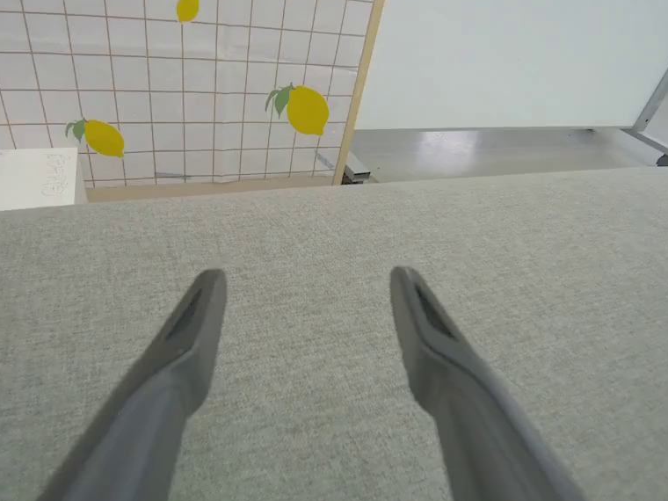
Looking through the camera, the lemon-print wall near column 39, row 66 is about 54 centimeters away.
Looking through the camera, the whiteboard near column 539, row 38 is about 108 centimeters away.
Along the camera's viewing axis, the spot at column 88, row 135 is 62 centimeters out.
